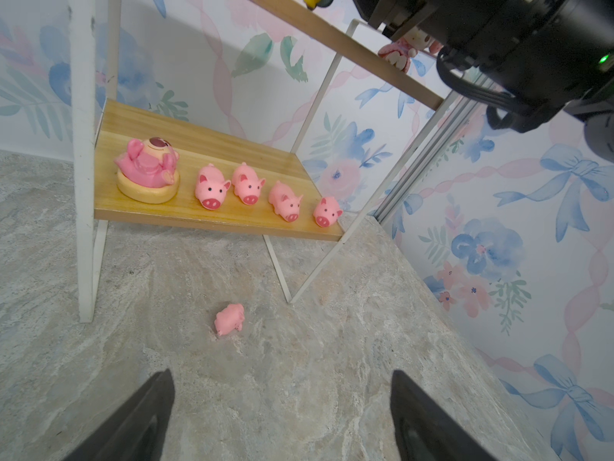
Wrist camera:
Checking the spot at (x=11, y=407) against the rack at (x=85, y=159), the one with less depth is the rack at (x=85, y=159).
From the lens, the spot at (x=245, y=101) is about 50.6 cm away.
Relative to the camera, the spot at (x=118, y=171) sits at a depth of 20.9 cm.
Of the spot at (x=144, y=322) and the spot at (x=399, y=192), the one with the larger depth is the spot at (x=399, y=192).
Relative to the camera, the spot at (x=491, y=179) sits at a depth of 70.7 cm.
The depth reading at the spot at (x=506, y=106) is 19.3 cm.
